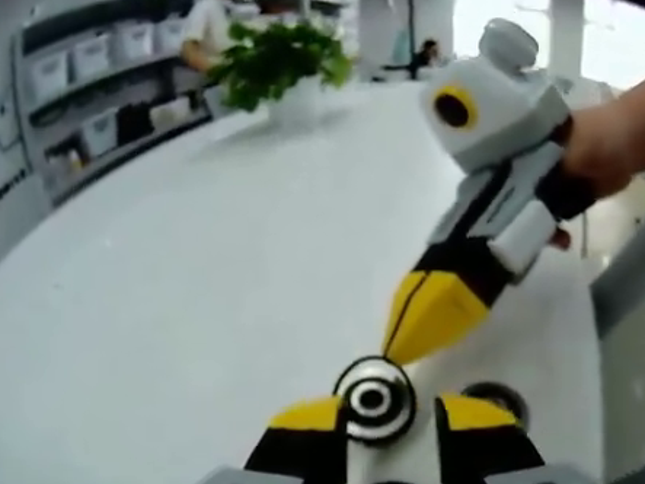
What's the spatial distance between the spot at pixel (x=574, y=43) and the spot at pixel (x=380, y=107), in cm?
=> Approx. 475.7 cm
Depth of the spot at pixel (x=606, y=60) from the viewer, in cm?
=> Approx. 256.2 cm
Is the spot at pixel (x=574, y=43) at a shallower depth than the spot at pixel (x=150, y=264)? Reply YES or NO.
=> NO
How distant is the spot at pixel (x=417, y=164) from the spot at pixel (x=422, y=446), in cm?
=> Approx. 38.9 cm
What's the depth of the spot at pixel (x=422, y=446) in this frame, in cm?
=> Approx. 12.8 cm
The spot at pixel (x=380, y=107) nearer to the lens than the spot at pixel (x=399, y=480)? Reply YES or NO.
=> NO
